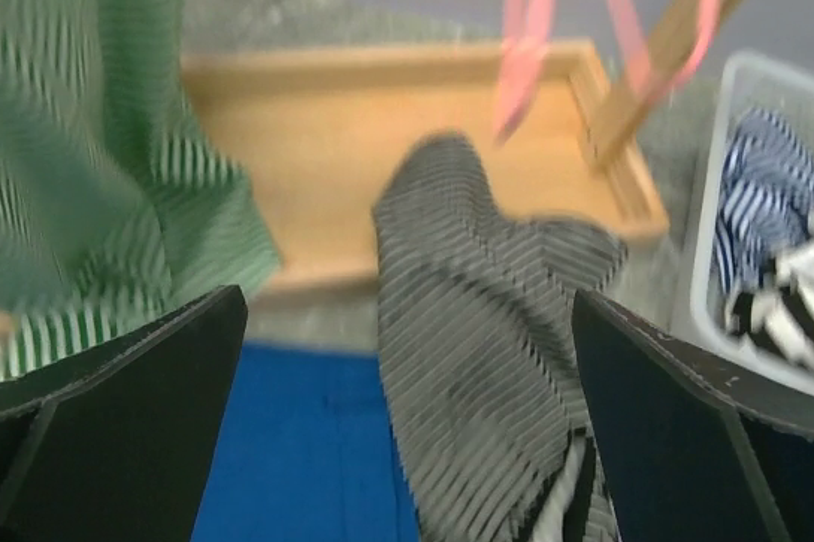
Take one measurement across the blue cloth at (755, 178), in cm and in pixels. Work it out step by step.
Physical size ≈ 11.5 cm
Endpoints: (729, 143), (801, 242)
Size in the image = √((801 − 729)² + (242 − 143)²) = 122 px
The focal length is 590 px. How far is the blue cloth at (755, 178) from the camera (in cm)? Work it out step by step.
Depth = focal length × physical size / size in the image = 590 × 11.5 / 122 = 55.6 cm
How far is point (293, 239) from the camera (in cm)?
52.5
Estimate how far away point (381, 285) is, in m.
0.462
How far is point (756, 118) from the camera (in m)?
0.630
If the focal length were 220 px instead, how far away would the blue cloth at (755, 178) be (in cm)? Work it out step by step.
Depth = focal length × physical size / size in the image = 220 × 11.5 / 122 = 20.7 cm
